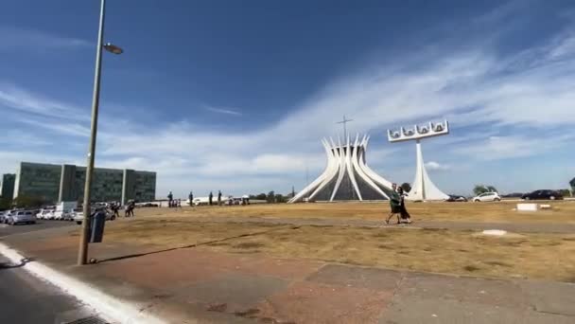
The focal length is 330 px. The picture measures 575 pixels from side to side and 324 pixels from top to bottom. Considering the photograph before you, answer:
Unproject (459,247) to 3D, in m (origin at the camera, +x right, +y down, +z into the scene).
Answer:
(4.84, 2.41, 9.18)

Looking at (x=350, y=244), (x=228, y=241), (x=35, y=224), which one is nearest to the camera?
(x=350, y=244)

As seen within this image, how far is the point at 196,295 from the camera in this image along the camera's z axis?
573cm

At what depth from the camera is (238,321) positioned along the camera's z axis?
14.6 feet

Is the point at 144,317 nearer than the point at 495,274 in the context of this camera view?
Yes

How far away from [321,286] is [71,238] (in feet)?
50.7

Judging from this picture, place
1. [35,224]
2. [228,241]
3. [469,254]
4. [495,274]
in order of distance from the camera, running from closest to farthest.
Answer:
[495,274] → [469,254] → [228,241] → [35,224]

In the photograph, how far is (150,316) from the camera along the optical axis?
4.88m

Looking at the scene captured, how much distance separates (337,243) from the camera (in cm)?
1084

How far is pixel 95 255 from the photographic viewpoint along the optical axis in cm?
1044

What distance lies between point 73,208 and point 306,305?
47886 mm

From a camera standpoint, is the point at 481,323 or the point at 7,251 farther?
the point at 7,251

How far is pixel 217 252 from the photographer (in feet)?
33.0

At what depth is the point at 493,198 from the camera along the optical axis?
48.3 meters

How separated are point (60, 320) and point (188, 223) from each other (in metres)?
18.1

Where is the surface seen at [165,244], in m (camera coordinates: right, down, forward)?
(-4.66, 3.15, 12.40)

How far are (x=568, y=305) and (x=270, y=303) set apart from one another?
418 cm

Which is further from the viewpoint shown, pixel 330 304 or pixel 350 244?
pixel 350 244

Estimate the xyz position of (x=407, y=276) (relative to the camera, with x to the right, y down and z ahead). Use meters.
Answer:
(2.33, 2.22, 6.34)

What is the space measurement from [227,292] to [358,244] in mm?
5559

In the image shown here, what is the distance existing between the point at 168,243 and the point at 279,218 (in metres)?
11.3

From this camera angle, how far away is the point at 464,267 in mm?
6918

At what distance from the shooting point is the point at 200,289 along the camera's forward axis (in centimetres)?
606
